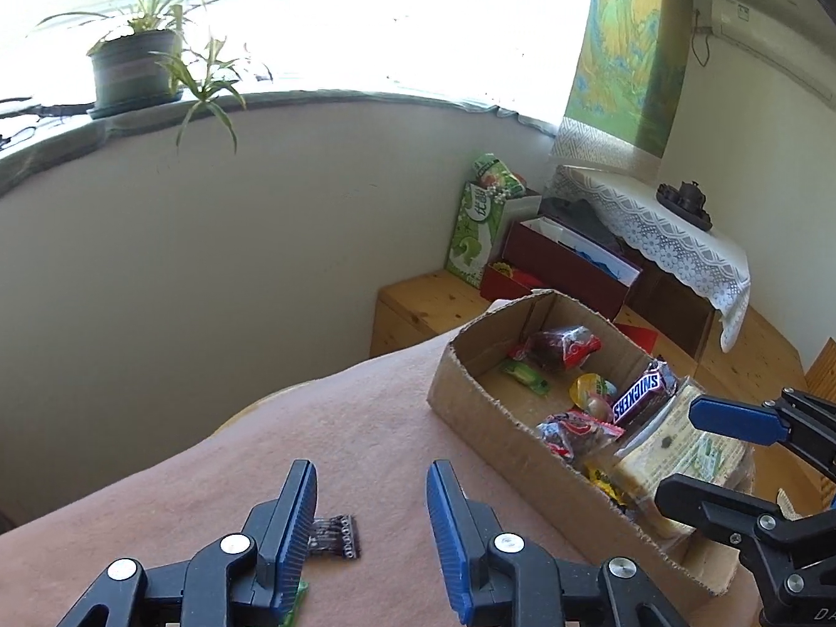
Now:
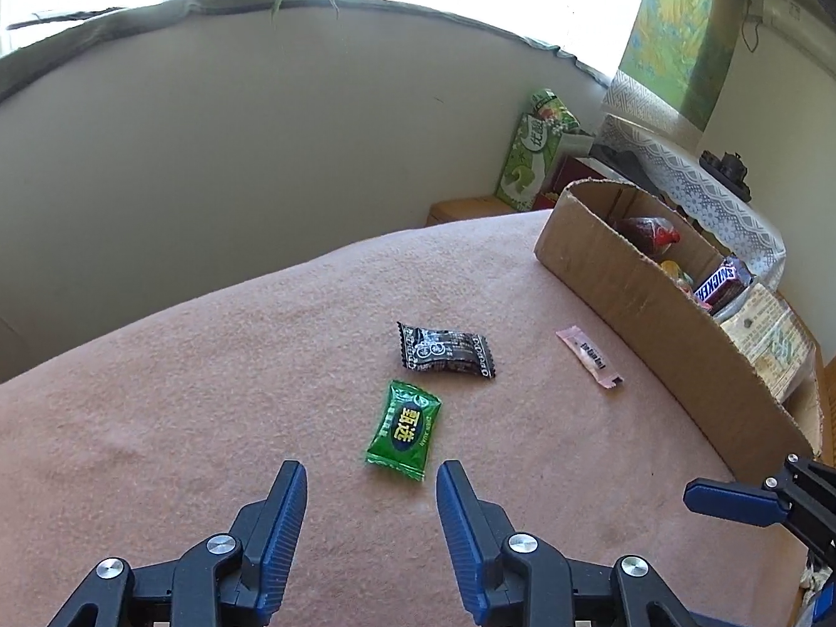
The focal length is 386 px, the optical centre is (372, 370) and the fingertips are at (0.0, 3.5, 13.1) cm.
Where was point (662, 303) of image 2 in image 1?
[542, 465]
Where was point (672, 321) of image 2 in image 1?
[556, 482]
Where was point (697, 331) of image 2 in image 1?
[579, 493]
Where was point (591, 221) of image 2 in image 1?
[469, 384]
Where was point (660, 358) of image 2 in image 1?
[549, 508]
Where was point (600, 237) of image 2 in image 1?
[478, 401]
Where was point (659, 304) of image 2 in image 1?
[540, 466]
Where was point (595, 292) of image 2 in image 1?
[482, 446]
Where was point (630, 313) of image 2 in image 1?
[516, 468]
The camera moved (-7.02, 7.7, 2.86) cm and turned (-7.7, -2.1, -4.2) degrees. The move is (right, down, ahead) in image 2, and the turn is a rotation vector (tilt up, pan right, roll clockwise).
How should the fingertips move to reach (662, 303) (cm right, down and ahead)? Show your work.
In image 1: (542, 465)
Lens distortion: too large to triangulate
Depth by eye ≈ 18.2 cm
Right of the camera ≈ 17.6 cm
Down from the camera ≈ -4.1 cm
Offset = (right, down, depth) - fingertips = (17.6, -4.1, 18.2) - (0.0, 3.5, 13.1) = (17.6, -7.6, 5.1) cm
Between the fingers? no
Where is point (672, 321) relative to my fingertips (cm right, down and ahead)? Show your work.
In image 1: (556, 482)
Lens distortion: too large to triangulate
Depth by eye ≈ 18.1 cm
Right of the camera ≈ 18.3 cm
Down from the camera ≈ -3.0 cm
Offset = (right, down, depth) - fingertips = (18.3, -3.0, 18.1) - (0.0, 3.5, 13.1) = (18.3, -6.5, 5.0) cm
Between the fingers? no
